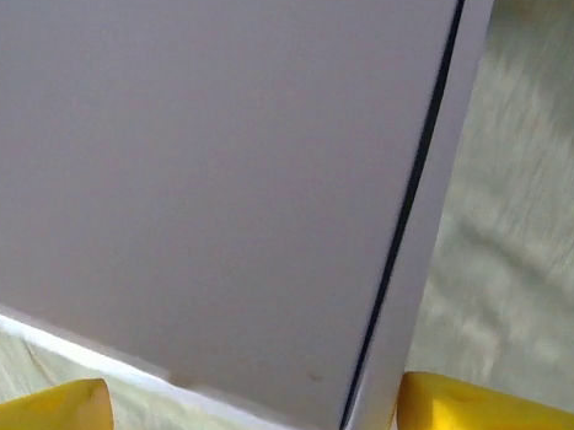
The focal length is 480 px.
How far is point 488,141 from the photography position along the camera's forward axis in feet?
0.551

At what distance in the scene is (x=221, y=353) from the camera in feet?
0.302

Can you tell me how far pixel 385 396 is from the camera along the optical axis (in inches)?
3.40

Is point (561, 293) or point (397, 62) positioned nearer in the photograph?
point (397, 62)

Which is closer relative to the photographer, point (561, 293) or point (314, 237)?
point (314, 237)

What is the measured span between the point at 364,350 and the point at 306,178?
3.7 cm

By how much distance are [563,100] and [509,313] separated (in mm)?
72

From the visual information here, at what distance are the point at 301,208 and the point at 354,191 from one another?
11 millimetres

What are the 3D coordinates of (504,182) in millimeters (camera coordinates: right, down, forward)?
(72, -11, 166)

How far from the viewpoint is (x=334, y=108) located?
11.0 cm

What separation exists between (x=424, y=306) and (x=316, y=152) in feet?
0.296

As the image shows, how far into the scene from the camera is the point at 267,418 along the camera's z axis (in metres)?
0.087

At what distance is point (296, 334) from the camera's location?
9.1cm

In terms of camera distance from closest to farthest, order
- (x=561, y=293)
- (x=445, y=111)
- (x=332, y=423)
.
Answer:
(x=332, y=423), (x=445, y=111), (x=561, y=293)

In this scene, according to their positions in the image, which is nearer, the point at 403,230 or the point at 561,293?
the point at 403,230

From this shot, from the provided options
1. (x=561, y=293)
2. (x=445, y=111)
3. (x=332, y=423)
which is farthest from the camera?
(x=561, y=293)

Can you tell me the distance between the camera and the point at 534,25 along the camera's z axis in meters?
0.165

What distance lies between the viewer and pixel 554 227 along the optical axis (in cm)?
16.1

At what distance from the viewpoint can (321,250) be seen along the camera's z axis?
3.82 inches

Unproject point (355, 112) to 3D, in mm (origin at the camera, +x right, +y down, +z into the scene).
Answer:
(15, -23, 109)

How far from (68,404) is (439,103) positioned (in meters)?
0.094

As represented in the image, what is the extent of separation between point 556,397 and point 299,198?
118 mm

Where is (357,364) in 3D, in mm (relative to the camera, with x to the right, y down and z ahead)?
(13, 27, 88)
